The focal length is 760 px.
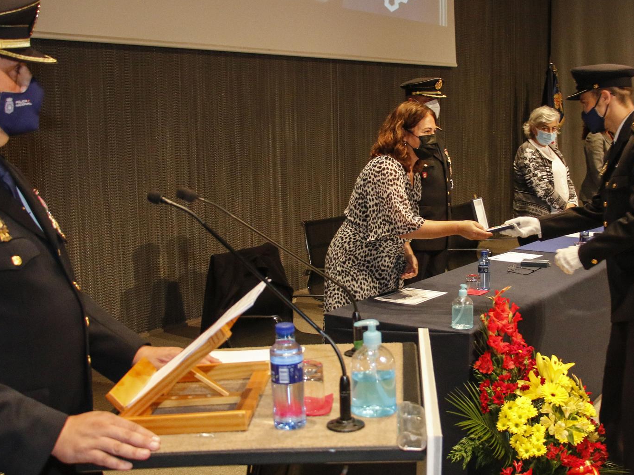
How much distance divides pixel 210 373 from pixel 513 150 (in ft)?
29.2

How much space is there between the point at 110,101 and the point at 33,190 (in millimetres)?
3451

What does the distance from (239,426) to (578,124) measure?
1038 cm

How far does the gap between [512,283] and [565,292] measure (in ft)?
0.75

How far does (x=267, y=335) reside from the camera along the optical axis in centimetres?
374

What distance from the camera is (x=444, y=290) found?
3.14m

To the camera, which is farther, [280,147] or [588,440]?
[280,147]

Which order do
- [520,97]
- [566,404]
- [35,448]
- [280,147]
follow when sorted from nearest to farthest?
[35,448]
[566,404]
[280,147]
[520,97]

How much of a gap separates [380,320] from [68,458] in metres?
1.61

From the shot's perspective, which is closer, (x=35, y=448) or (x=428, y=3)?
(x=35, y=448)

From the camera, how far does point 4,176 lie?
138 centimetres

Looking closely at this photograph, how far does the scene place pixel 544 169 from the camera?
4909mm

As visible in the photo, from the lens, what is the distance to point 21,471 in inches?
44.8

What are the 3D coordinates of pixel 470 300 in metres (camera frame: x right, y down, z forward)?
(0.55, 0.22, 2.67)

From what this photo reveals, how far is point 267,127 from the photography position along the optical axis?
587 cm

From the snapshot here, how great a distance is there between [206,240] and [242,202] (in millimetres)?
408

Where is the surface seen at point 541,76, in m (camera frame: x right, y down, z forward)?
(3.19, -2.28, 10.61)

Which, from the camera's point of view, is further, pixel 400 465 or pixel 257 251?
pixel 257 251

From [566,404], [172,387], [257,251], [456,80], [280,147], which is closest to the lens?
[172,387]

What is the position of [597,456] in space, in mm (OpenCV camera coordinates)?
(966, 755, 2538)

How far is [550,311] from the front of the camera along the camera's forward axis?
304 centimetres

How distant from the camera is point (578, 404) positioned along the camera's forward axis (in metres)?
2.46

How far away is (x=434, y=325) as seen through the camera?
258cm
